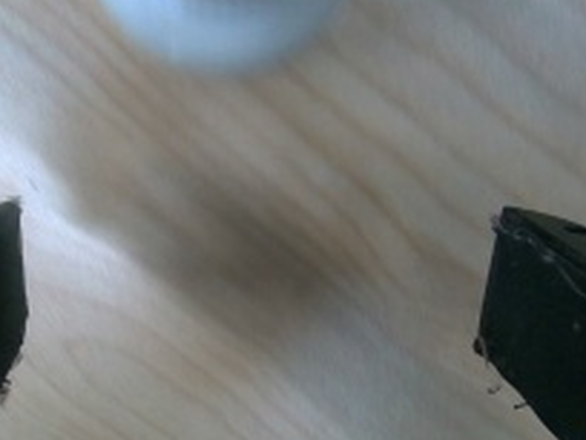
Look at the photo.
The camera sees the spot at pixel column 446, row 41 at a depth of 12 cm.
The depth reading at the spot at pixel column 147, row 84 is 12 cm.
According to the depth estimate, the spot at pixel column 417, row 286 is 14 cm from the camera.
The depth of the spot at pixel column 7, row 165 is 12 cm.
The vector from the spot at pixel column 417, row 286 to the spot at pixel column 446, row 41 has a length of 5 cm.
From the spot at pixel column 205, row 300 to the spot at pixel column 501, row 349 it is 6 cm.
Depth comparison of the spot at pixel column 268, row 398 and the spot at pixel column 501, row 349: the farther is the spot at pixel column 268, row 398.
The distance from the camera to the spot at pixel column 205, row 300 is 13 cm.
